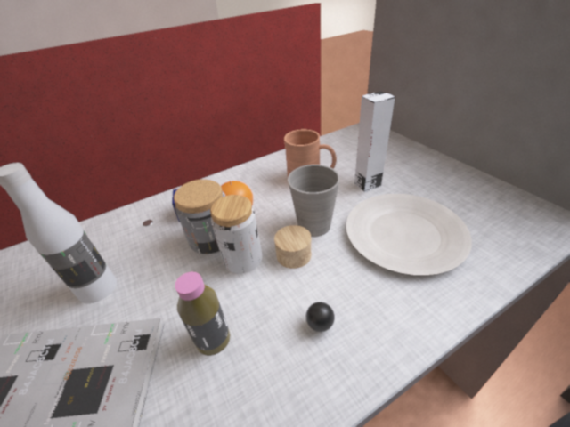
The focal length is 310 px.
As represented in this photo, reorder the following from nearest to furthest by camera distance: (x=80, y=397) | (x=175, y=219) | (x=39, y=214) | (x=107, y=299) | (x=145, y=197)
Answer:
1. (x=80, y=397)
2. (x=39, y=214)
3. (x=107, y=299)
4. (x=175, y=219)
5. (x=145, y=197)

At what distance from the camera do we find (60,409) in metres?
0.359

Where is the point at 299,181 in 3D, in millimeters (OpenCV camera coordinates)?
(27, -59, 563)

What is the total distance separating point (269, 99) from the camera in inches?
40.53

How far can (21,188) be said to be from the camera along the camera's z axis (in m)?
0.372

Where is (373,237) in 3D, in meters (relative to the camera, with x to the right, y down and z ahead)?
(0.158, 0.044, 0.551)

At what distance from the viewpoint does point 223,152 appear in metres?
1.047

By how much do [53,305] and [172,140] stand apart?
22.63 inches

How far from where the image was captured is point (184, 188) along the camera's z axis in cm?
52.6

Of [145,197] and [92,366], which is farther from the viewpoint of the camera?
[145,197]

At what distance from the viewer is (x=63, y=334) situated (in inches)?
17.09

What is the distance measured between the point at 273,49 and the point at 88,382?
93.4 cm

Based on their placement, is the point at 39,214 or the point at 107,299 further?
the point at 107,299

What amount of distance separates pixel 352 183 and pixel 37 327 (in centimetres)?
61.6

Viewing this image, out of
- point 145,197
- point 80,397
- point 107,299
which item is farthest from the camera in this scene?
point 145,197

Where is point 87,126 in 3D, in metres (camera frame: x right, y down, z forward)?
(-0.512, -0.225, 0.803)

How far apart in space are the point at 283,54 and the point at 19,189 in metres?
0.827

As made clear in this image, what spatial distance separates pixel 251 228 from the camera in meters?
0.466

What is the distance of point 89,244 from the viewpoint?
458 mm

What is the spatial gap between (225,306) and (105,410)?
184mm

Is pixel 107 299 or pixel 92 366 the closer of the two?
pixel 92 366

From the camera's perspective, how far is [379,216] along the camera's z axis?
593 millimetres

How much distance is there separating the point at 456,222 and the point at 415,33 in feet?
1.475
